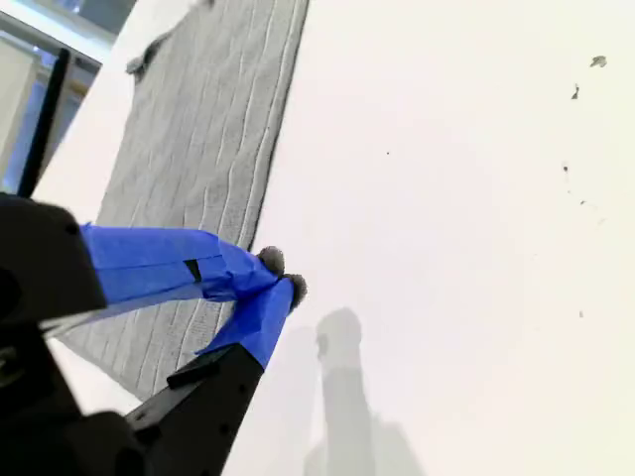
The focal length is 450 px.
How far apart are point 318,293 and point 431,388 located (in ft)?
0.189

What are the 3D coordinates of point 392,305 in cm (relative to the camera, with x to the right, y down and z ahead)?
(2.2, 2.1, 13.9)

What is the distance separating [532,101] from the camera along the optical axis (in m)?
0.123

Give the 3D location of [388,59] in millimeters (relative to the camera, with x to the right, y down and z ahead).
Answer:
(26, -69, 175)

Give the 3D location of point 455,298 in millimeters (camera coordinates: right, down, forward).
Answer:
(37, 17, 124)

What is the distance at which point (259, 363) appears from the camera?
0.331 feet

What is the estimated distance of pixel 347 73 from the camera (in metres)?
0.192

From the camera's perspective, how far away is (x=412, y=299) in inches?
5.30

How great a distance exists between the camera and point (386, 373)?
134 mm

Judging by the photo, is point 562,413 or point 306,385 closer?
point 562,413

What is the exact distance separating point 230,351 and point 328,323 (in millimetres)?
66

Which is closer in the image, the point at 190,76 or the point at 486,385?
the point at 486,385

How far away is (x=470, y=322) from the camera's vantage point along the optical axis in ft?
0.389

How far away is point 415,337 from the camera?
130 mm

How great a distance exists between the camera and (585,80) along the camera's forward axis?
4.45 inches

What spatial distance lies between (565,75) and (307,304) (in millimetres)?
110

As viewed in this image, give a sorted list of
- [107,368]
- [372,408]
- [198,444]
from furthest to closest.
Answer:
[107,368], [372,408], [198,444]

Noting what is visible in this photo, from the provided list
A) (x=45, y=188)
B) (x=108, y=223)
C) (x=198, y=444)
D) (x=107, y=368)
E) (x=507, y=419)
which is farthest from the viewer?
(x=45, y=188)

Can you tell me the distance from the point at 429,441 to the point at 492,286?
44 millimetres

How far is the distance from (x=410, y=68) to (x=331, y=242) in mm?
70

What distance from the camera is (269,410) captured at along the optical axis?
0.168 m

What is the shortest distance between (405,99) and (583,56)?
0.059m
